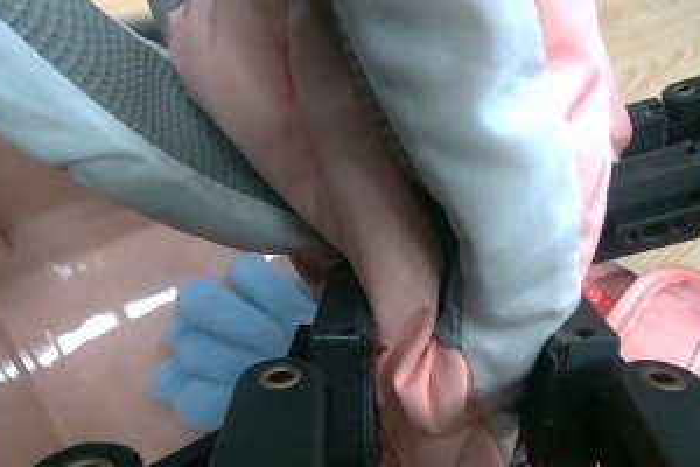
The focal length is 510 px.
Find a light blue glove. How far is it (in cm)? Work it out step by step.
Location: (239, 321)
Edges: (161, 398), (279, 272)
Apparent span = sqrt((279 - 161)^2 + (398 - 272)^2) = 173 px
Physical span: about 7.1 cm
Depth = focal length * physical span / apparent span = 510 * 7.1 / 173 = 20.9 cm
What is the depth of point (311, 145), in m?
0.081
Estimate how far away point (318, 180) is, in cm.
8.4
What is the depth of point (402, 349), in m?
0.084
